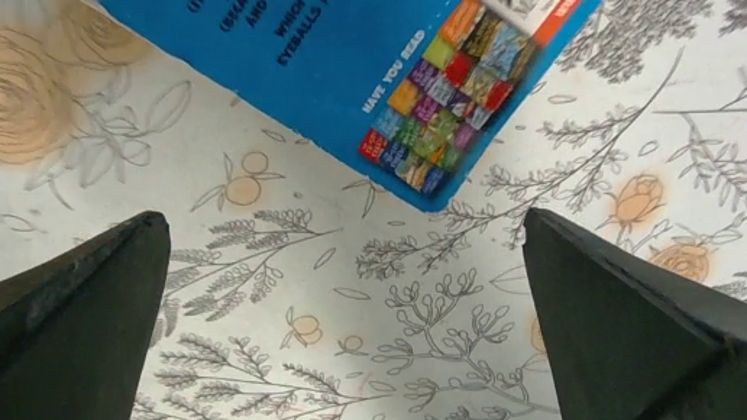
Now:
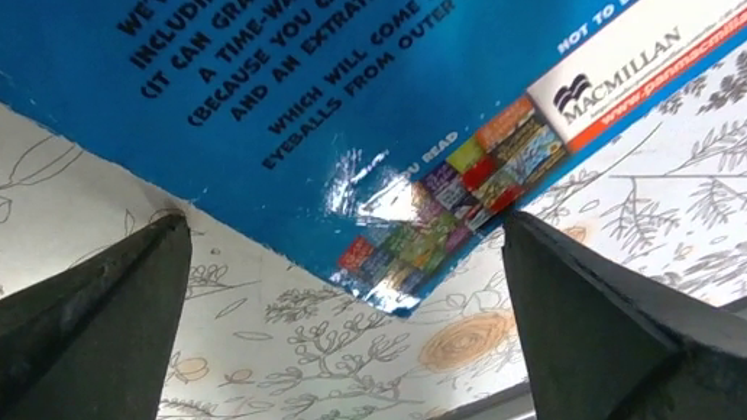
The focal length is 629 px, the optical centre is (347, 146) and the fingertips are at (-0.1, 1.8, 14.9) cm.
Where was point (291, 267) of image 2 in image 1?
[364, 210]
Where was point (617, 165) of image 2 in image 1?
[656, 99]
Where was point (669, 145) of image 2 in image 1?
[707, 73]
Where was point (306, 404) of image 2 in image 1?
[428, 393]
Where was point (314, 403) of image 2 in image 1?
[437, 393]
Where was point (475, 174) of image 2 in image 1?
[455, 71]
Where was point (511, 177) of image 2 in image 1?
[492, 73]
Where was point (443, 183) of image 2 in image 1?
[429, 79]
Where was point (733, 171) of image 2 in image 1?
out of view
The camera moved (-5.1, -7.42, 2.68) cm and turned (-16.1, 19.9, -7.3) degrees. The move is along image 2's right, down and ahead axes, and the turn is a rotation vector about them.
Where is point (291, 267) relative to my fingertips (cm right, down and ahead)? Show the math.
In image 1: (364, 210)
Lens distortion: small
Corrected for the turn = (364, 210) rotated by (16.1, -19.9, 7.3) degrees = (139, 16)
Parallax in y = 16 - 267 = -251 px
Pixels from centre = 16 - 146 = -130 px
Depth = (focal length * move down - pixels from centre * move ahead) / parallax = (629 * (-7.42) - (-130) * 2.68) / (-251) = (-4667.18 - (-348.4)) / (-251) = -4318.78 / (-251) = 17.2 cm
Right of the camera = (x - centre x) * depth / focal length = (291 - 347) * 17.2 / 629 = -1.5 cm
Down from the camera = (y - centre y) * depth / focal length = (267 - 146) * 17.2 / 629 = 3.3 cm
Offset = (right, down, depth) - fingertips = (-1.5, 3.3, 17.2) - (-0.1, 1.8, 14.9) = (-1.4, 1.5, 2.3) cm
Between the fingers? no
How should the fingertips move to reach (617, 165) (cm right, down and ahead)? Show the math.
In image 1: (656, 99)
Lens distortion: small
Corrected for the turn = (656, 99) rotated by (16.1, -19.9, 7.3) degrees = (438, -49)
Parallax in y = -49 - 165 = -214 px
Pixels from centre = -49 - 146 = -195 px
Depth = (focal length * move down - pixels from centre * move ahead) / parallax = (629 * (-7.42) - (-195) * 2.68) / (-214) = (-4667.18 - (-522.6)) / (-214) = -4144.58 / (-214) = 19.4 cm
Right of the camera = (x - centre x) * depth / focal length = (617 - 347) * 19.4 / 629 = 8.3 cm
Down from the camera = (y - centre y) * depth / focal length = (165 - 146) * 19.4 / 629 = 0.6 cm
Offset = (right, down, depth) - fingertips = (8.3, 0.6, 19.4) - (-0.1, 1.8, 14.9) = (8.4, -1.2, 4.5) cm
Between the fingers? no
